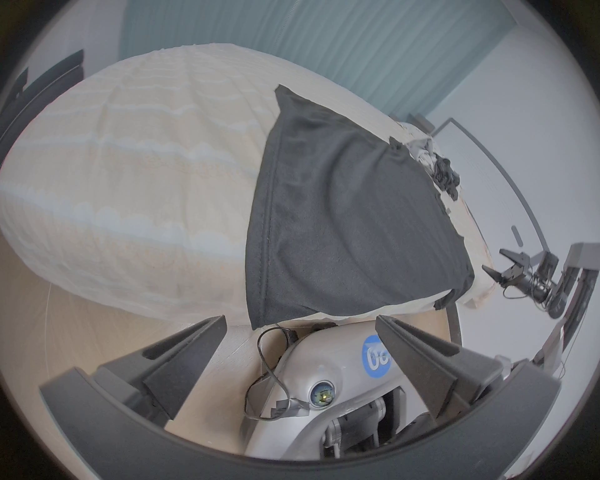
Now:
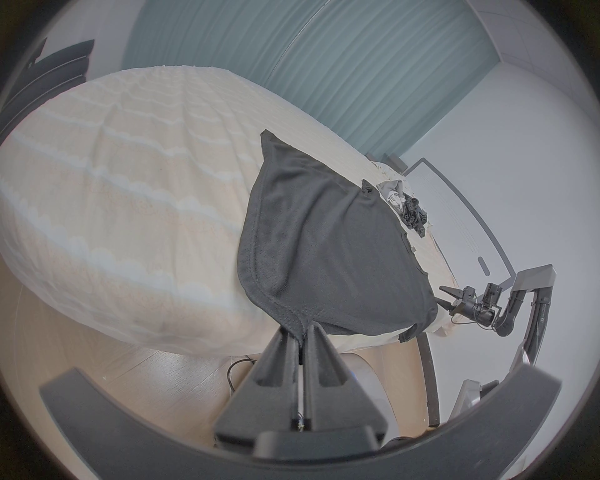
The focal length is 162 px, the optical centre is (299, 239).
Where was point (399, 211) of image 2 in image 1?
[430, 171]
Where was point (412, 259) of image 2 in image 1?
[447, 221]
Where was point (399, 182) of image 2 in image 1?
[429, 140]
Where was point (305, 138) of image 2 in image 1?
[322, 95]
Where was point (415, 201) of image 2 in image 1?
[447, 161]
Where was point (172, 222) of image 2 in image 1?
[182, 170]
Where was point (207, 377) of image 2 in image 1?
[237, 347]
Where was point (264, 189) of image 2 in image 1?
[284, 135]
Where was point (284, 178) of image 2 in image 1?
[305, 127]
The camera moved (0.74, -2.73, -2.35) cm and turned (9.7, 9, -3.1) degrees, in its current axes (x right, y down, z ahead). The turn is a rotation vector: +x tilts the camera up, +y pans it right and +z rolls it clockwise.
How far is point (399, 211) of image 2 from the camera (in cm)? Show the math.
Same point in image 1: (430, 171)
Lens distortion: too large to triangulate
Depth ≈ 74.2 cm
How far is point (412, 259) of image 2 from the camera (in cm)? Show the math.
Same point in image 1: (447, 221)
Lens distortion: too large to triangulate
Depth ≈ 47.4 cm
